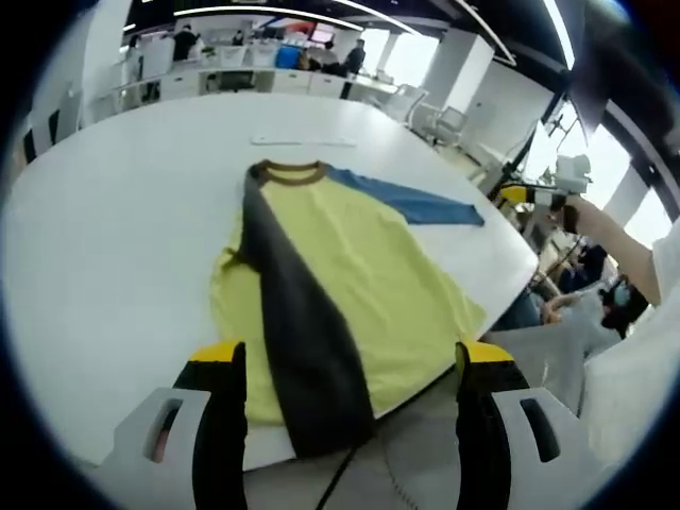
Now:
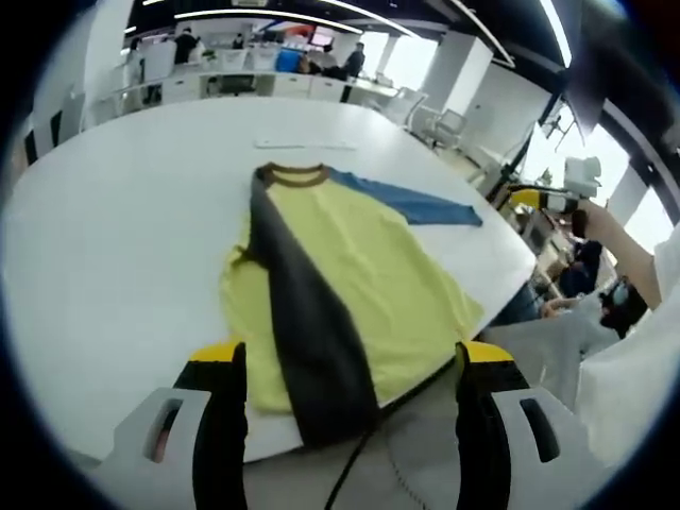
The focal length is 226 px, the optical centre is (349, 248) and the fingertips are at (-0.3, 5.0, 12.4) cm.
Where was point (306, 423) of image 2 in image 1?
[298, 435]
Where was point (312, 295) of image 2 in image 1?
[306, 300]
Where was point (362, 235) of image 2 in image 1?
[359, 235]
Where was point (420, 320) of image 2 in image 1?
[419, 325]
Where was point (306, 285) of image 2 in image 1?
[299, 288]
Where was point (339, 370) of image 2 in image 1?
[333, 379]
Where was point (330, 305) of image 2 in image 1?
[325, 311]
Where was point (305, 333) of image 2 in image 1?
[298, 340]
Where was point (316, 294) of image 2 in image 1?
[309, 299]
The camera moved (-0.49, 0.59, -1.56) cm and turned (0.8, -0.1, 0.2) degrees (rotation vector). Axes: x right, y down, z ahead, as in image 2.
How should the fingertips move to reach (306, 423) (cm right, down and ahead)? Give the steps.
Match in image 1: (298, 435)
Lens distortion: too large to triangulate
Depth ≈ 16.4 cm
Right of the camera ≈ -4.0 cm
Down from the camera ≈ 16.7 cm
Offset = (right, down, depth) - fingertips = (-4.0, 16.7, 16.4) - (-0.3, 5.0, 12.4) = (-3.7, 11.7, 4.0) cm
Would closing now pinch that exact spot? no
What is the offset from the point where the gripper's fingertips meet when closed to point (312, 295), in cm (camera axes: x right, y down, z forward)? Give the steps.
Match in image 1: (306, 300)
Lens distortion: small
Corrected for the turn = (306, 300) rotated by (-0.8, 0.1, -0.2) degrees = (306, 303)
Shift in y = 303 - 295 = 8 px, too small to triangulate
Depth ≈ 25.7 cm
Right of the camera ≈ -4.2 cm
Down from the camera ≈ 5.5 cm
Offset = (right, down, depth) - fingertips = (-4.2, 5.5, 25.7) - (-0.3, 5.0, 12.4) = (-3.9, 0.5, 13.3) cm
Would closing now pinch that exact spot? no
